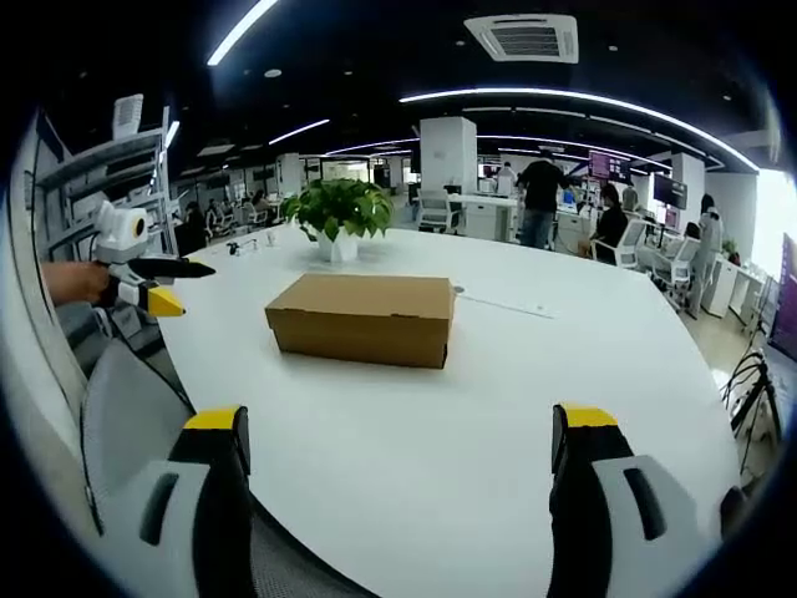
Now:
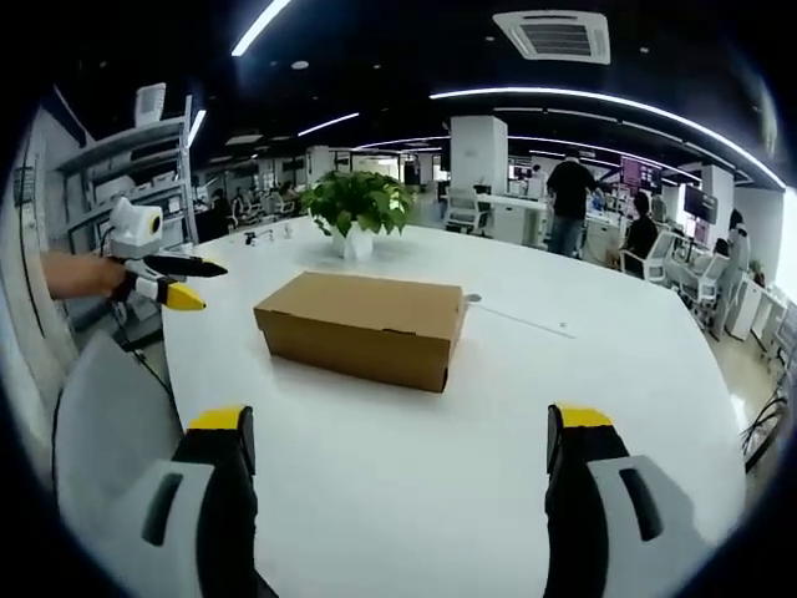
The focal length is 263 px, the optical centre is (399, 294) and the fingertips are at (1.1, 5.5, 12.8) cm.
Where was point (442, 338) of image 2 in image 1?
[442, 318]
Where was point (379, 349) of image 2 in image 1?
[383, 334]
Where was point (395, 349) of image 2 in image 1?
[398, 333]
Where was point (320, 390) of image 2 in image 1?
[332, 377]
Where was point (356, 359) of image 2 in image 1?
[364, 345]
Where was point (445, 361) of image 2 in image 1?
[445, 339]
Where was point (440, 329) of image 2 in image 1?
[439, 311]
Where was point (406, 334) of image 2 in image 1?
[410, 318]
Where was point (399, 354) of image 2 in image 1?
[402, 337]
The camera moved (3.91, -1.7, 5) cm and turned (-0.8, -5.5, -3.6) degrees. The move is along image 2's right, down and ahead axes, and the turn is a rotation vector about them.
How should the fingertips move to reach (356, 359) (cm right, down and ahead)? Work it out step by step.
Same point in image 1: (364, 345)
Lens distortion: small
Without the rotation = (364, 345) rotated by (0.8, 5.5, 3.6) degrees = (387, 339)
Shift in x = 387 - 356 = 31 px
Pixels from centre = 387 - 399 = -12 px
Depth = (focal length × move right - pixels from centre × move ahead) / shift = (263 × 3.91 - (-12) × 5) / 31 = (1028.33 - (-60)) / 31 = 1088.33 / 31 = 35.1 cm
Right of the camera ≈ -5.9 cm
Down from the camera ≈ 9.0 cm
From the fingertips = (right, down, depth) - fingertips = (-5.9, 9.0, 35.1) - (1.1, 5.5, 12.8) = (-7.0, 3.5, 22.3) cm
Between the fingers? no
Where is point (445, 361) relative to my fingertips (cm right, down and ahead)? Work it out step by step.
Same point in image 1: (445, 339)
Lens distortion: small
Without the rotation = (445, 339) rotated by (0.8, 5.5, 3.6) degrees = (468, 340)
Shift in x = 468 - 445 = 23 px
Pixels from centre = 468 - 399 = 69 px
Depth = (focal length × move right - pixels from centre × move ahead) / shift = (263 × 3.91 - 69 × 5) / 23 = (1028.33 - 345) / 23 = 683.33 / 23 = 29.7 cm
Right of the camera ≈ 5.4 cm
Down from the camera ≈ 7.9 cm
From the fingertips = (right, down, depth) - fingertips = (5.4, 7.9, 29.7) - (1.1, 5.5, 12.8) = (4.3, 2.4, 16.9) cm
Between the fingers? no
